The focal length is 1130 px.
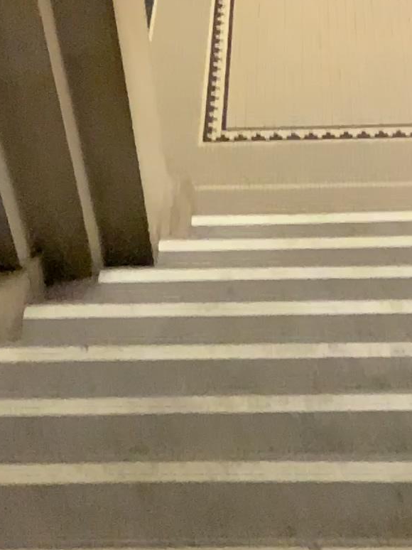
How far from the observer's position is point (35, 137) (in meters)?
3.40

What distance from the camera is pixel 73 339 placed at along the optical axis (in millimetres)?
3257

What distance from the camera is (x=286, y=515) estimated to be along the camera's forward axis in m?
2.27

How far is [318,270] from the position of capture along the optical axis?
150 inches

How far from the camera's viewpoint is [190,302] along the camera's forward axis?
11.6ft

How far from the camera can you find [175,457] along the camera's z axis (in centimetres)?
255

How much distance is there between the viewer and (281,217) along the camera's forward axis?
175 inches

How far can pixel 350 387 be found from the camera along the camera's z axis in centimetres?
289

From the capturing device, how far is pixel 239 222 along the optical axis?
440cm
